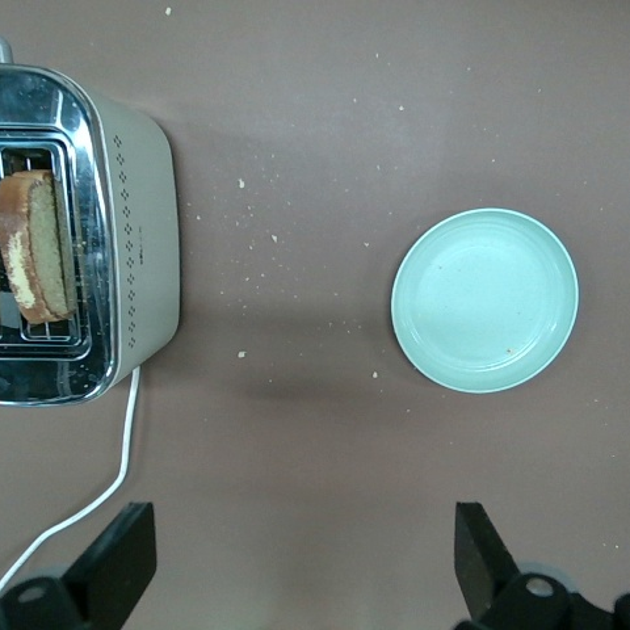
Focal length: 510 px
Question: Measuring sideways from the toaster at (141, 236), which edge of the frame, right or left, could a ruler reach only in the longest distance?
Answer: right

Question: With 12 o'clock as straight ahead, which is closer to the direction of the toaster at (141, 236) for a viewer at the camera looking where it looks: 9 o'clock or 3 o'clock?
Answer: 9 o'clock

